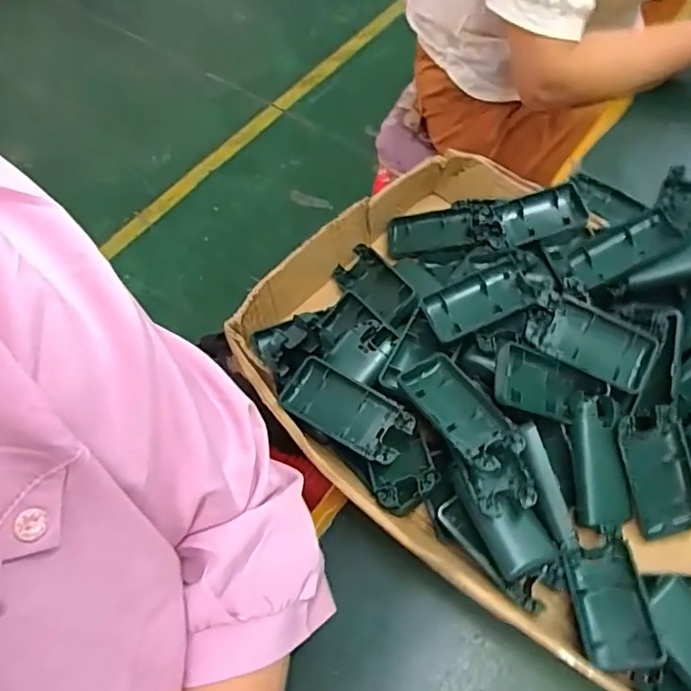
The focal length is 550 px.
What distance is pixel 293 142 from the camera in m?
1.709

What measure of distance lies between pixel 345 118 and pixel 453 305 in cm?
141.4

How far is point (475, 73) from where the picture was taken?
80.6 cm

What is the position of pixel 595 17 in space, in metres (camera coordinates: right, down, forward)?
(0.318, -0.404, 0.722)

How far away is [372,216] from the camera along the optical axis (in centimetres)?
51.8

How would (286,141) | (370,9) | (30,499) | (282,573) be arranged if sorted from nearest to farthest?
(30,499)
(282,573)
(286,141)
(370,9)

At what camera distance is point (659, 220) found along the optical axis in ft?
1.380

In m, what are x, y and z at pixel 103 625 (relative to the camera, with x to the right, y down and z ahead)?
(-0.109, 0.129, 0.251)

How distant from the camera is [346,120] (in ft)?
5.567

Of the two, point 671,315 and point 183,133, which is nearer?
point 671,315

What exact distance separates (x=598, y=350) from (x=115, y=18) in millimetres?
2138

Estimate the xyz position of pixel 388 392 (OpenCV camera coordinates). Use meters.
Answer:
(0.033, 0.036, 0.399)

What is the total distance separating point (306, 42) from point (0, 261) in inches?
77.38

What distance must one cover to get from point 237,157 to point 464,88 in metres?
0.992

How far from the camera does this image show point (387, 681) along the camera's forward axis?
33.8cm

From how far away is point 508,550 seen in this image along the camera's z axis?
0.331 metres

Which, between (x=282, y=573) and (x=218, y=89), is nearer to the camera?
(x=282, y=573)

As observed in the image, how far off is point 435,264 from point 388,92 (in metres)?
1.326

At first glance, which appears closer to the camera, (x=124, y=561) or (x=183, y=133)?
(x=124, y=561)

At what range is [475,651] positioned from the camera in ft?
1.127

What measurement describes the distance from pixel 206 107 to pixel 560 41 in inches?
54.72

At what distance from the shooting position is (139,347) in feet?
0.812

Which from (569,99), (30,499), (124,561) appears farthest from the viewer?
(569,99)
